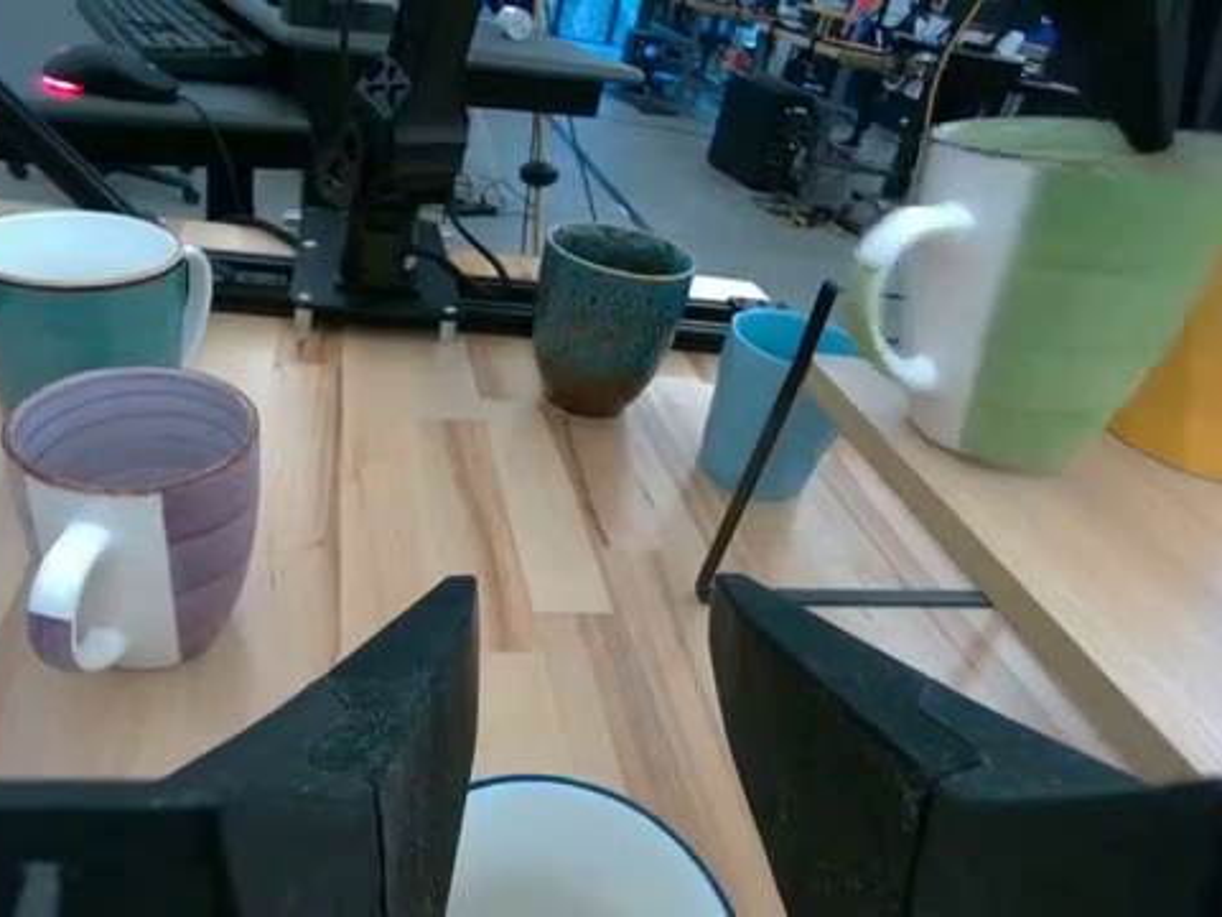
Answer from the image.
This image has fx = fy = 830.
If a gripper meant to grasp the rightmost of the green mug at [82, 278] or the thin black frame rod at [790, 390] in the image slipped onto the other one, which did it end up grasping?
=> the green mug
Would sliding the white handle at [70, 559] a little rightward in the image bring it nearer to the blue mug at [767, 329]?
=> yes
Suppose the blue mug at [767, 329] leans over sideways onto the white handle at [70, 559]. Which side of the blue mug at [767, 329] should be propped, left or right, camera's view?
=> left
To decrease the gap between the dark mug at [625, 296] and the green mug at [82, 278] by moving only the dark mug at [625, 296], do I sweep it right or left in the image?
=> left
